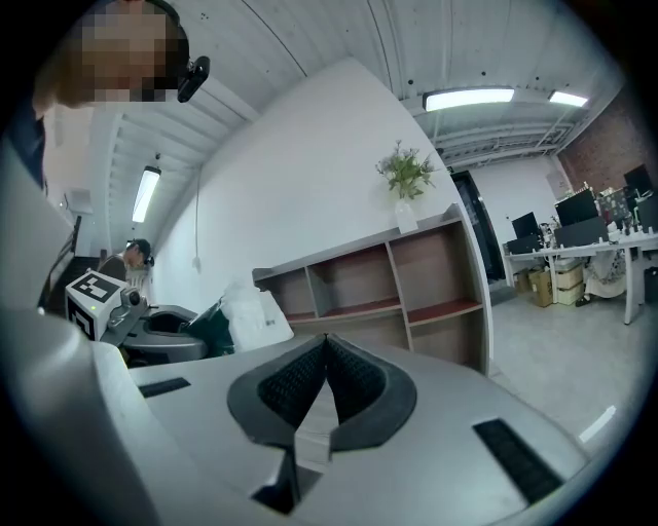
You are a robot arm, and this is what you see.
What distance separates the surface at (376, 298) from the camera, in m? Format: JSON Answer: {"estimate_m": 0.612}
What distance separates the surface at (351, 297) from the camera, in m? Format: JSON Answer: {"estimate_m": 0.655}
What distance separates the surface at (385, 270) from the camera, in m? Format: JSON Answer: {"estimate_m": 0.605}
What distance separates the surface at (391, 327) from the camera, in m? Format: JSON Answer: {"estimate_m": 0.579}
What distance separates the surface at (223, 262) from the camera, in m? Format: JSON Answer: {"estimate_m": 1.049}
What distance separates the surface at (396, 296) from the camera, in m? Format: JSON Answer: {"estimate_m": 0.582}
